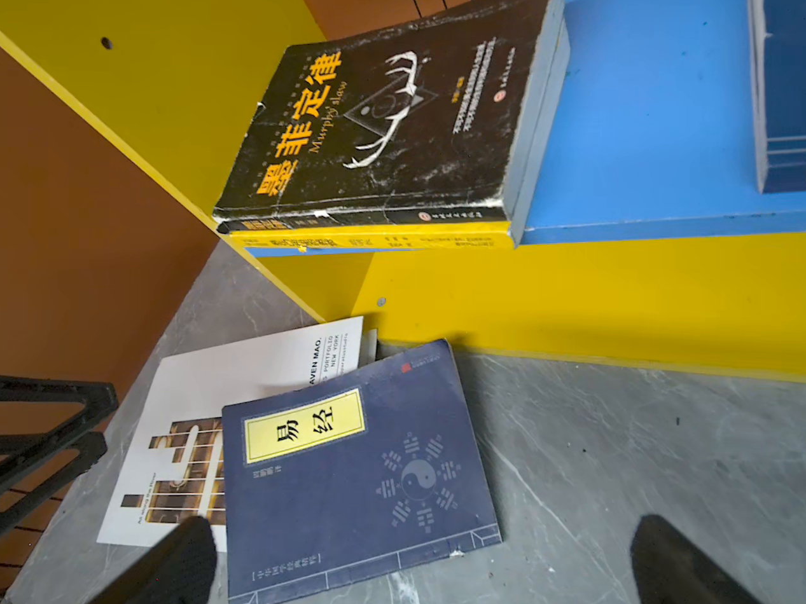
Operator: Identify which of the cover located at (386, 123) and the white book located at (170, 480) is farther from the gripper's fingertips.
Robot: white book
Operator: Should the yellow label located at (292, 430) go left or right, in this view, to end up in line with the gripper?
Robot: right
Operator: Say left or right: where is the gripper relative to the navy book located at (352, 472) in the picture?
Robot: right
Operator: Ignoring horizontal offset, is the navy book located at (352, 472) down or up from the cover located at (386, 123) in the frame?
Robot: down
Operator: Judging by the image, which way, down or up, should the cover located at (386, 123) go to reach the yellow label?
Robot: down
